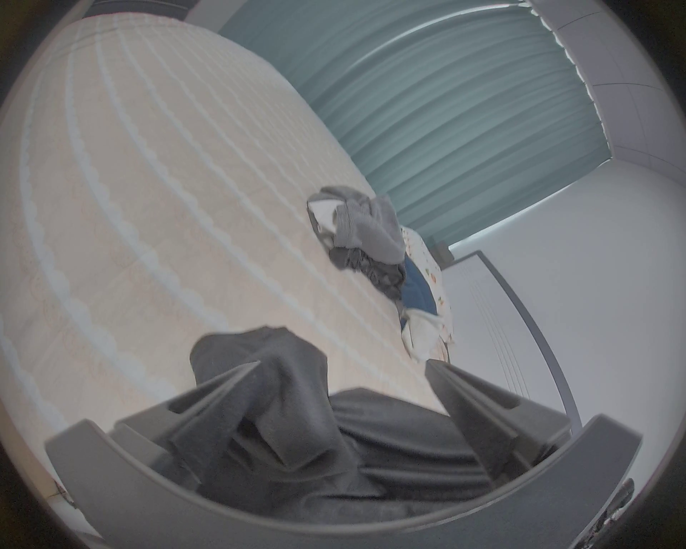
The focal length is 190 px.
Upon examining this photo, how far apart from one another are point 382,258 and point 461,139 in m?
1.439

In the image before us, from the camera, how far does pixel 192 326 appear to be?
0.425 ft

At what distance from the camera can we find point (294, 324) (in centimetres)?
22.3

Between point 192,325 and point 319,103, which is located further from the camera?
point 319,103

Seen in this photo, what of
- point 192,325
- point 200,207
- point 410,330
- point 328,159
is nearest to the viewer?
point 192,325

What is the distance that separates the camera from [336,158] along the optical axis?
75.2 centimetres

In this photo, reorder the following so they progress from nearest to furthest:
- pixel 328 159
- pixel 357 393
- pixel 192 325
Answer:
pixel 192 325, pixel 357 393, pixel 328 159

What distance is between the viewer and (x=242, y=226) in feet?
0.706

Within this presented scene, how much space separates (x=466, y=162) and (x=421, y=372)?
60.39 inches

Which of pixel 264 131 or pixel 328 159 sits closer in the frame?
pixel 264 131

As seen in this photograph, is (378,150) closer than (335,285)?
No

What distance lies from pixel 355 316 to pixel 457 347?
71.7 centimetres

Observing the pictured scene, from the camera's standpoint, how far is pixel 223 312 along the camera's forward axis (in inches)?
6.21

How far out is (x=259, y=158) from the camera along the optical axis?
29.9 centimetres

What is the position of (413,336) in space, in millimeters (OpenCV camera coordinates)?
(185, 163, 452)

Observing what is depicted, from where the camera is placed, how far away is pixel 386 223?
39.7 cm

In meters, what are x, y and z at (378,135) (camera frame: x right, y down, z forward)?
(0.280, -1.078, 1.222)

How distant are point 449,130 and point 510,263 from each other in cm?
106.0

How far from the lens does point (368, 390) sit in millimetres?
259

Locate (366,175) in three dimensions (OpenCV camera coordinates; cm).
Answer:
(19.6, -81.3, 141.4)

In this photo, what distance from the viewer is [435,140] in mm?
1129

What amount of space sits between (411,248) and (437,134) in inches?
38.81

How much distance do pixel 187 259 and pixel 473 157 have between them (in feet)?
5.772
